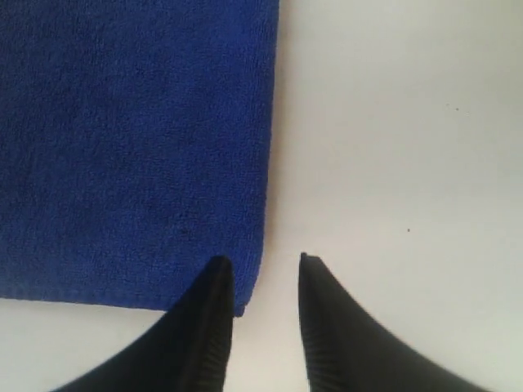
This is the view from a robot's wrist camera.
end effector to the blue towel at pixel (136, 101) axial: 7.7cm
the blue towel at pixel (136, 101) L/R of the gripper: left
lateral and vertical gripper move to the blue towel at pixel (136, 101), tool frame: left by 5.6cm, up by 4.1cm
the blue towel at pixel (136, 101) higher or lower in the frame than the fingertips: higher
